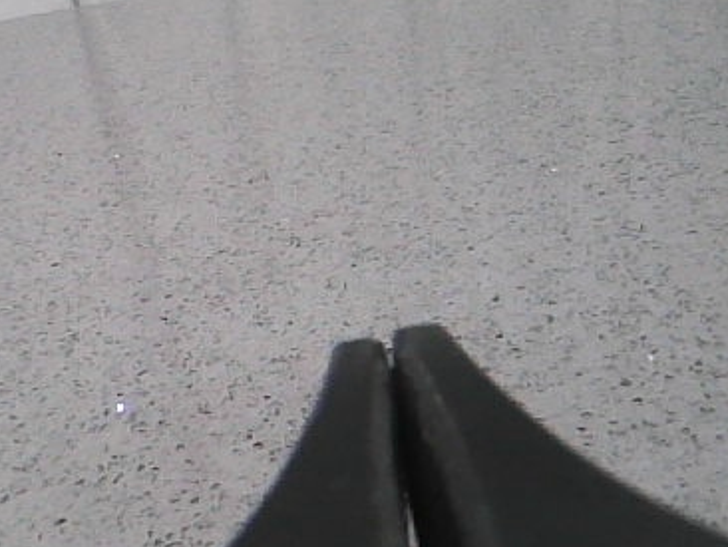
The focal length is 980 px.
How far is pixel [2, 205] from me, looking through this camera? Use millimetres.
415
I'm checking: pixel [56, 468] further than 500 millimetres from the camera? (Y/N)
N
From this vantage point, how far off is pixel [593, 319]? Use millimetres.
289
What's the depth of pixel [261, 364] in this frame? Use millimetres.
290
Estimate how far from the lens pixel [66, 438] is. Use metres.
0.272
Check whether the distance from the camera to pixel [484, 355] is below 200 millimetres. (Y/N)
N
